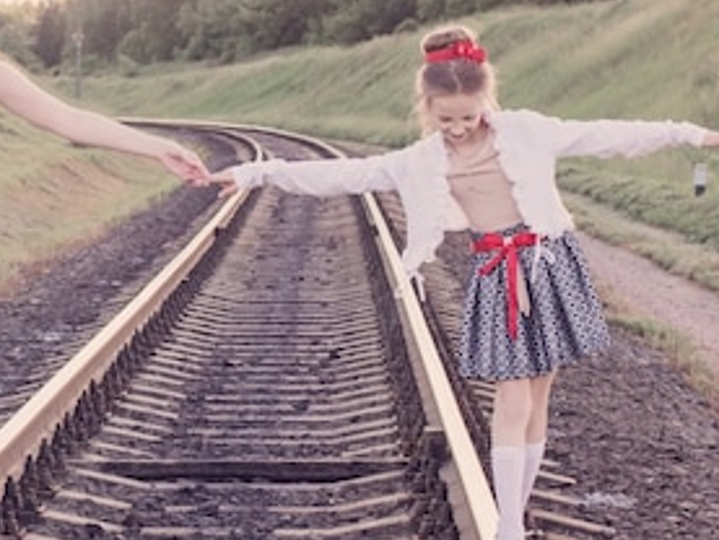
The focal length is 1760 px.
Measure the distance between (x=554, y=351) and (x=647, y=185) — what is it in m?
19.9

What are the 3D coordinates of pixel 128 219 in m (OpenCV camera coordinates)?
(-2.62, -0.57, 19.78)

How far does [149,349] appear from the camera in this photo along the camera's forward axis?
9088mm

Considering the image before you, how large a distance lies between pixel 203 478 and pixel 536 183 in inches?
90.5

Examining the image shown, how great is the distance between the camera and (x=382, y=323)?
10072mm

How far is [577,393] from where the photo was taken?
351 inches

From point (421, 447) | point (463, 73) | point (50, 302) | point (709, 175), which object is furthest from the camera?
point (709, 175)

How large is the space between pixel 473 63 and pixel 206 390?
403cm

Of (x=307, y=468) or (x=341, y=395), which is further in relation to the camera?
(x=341, y=395)

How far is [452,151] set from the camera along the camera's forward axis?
469 cm

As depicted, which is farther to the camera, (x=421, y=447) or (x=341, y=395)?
(x=341, y=395)

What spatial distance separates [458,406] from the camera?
6974 mm

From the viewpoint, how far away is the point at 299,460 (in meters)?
6.40

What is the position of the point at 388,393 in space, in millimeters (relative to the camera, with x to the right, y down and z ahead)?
(126, 554, 7943)

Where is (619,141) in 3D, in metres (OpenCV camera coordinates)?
(0.66, -0.33, 4.59)

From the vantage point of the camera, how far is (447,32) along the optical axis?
15.0 ft

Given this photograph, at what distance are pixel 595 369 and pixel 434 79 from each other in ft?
18.2

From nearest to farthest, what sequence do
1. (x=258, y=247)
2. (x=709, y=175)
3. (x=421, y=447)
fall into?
(x=421, y=447) → (x=258, y=247) → (x=709, y=175)

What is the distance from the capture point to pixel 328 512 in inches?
229

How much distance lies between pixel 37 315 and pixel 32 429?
5100 mm

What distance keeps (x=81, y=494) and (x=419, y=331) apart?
2847mm

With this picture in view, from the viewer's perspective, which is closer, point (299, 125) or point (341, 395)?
point (341, 395)

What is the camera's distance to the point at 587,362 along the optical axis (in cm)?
1018
